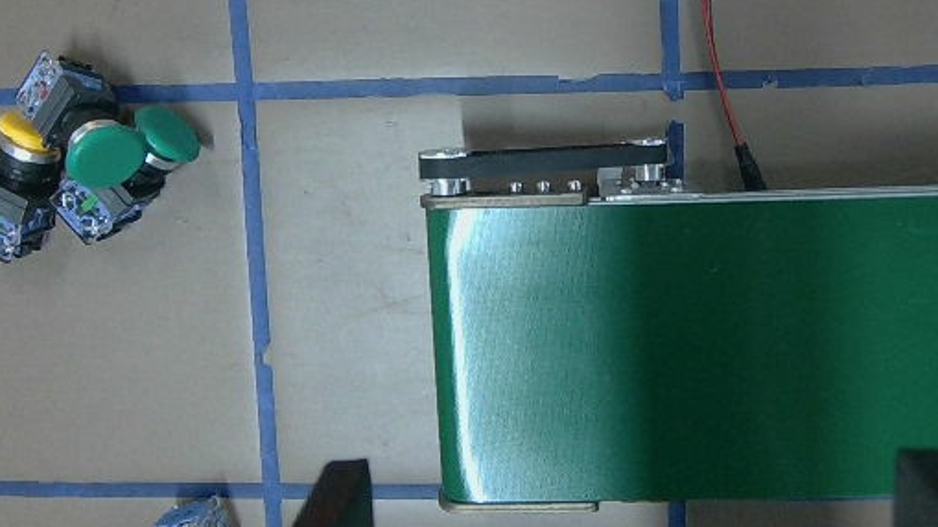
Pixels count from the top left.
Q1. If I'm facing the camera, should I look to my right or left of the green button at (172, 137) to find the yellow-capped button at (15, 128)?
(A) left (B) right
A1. B

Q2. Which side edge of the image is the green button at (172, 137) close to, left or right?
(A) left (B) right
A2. A

